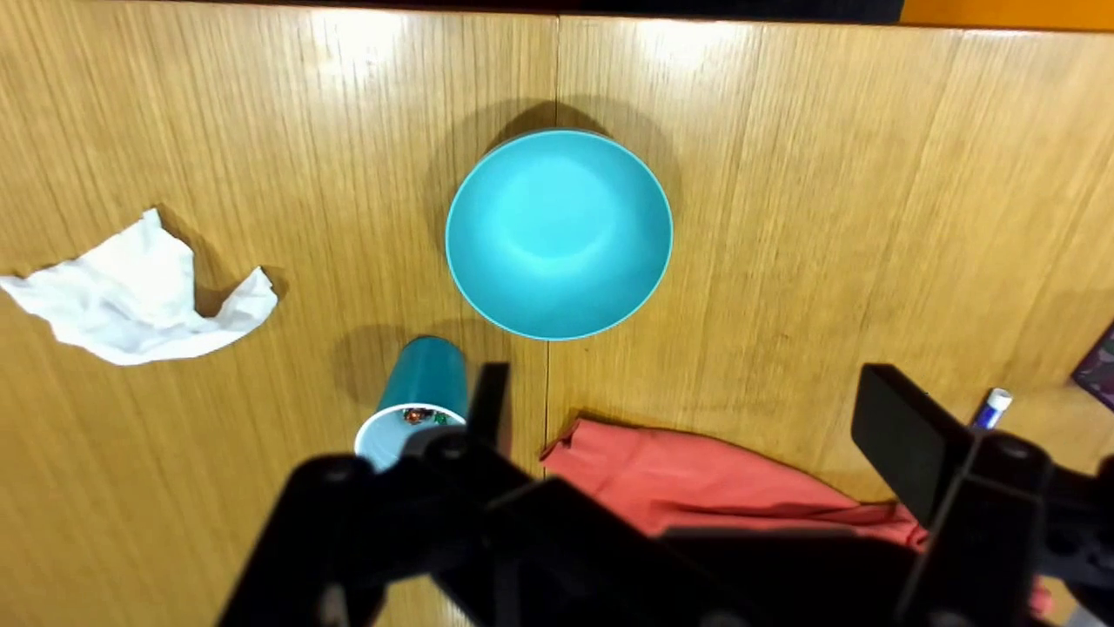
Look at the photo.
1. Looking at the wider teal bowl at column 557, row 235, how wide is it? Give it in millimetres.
around 181 mm
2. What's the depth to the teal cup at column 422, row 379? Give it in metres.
around 0.549 m
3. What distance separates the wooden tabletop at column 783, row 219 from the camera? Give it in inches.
around 22.8 in
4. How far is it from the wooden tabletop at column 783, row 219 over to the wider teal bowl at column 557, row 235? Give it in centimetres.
around 20.7 cm
